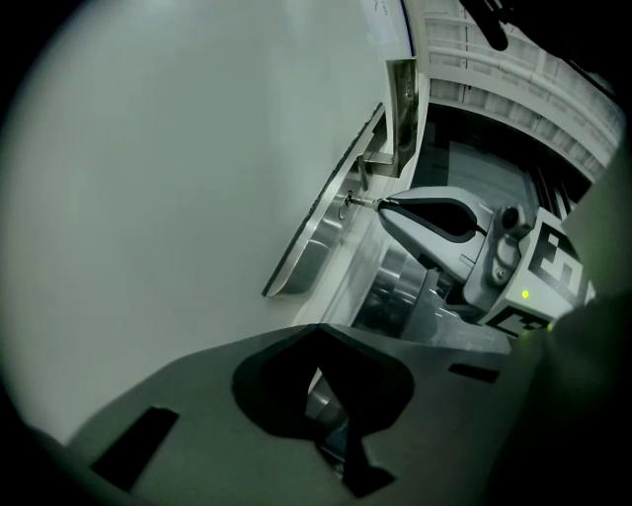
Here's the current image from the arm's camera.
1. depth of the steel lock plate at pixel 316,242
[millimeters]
152
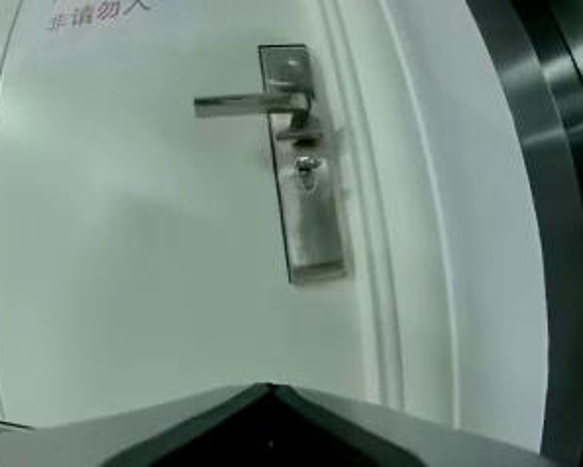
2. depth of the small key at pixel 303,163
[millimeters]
369
